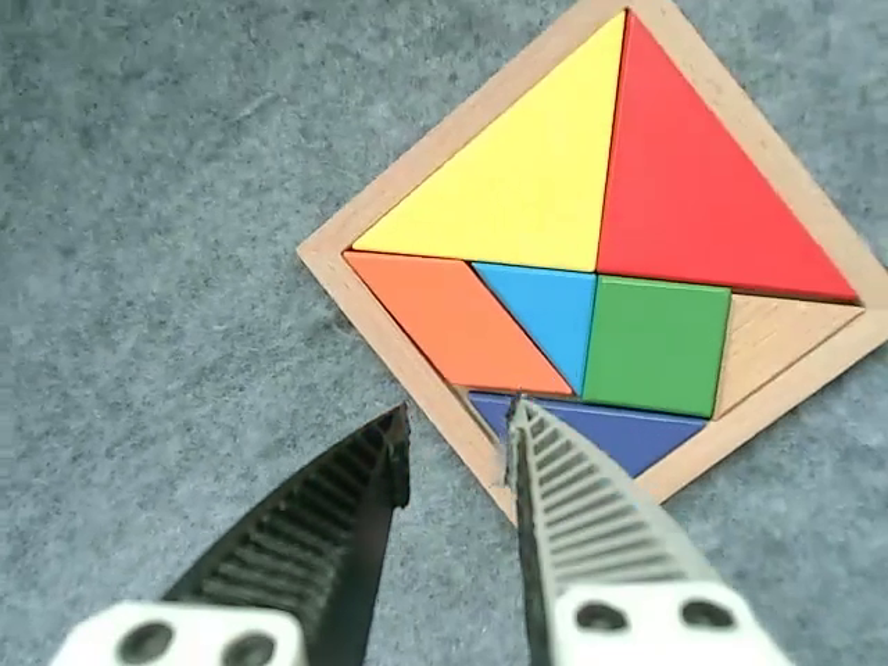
In a selfie-style mirrored version of this photo, is the green square on the right side?
=> no
Quick one: tapping the big red triangle near [687, 193] to move it nearer the small light blue triangle near [548, 304]. right or left side, as seen in the image?
=> right
From the middle of the image, which direction, left or right, should a sideways sweep go so that it reaches the border having never met the green square?
=> left
Which side of the frame, left or right, holds the big red triangle near [687, 193]?
=> right
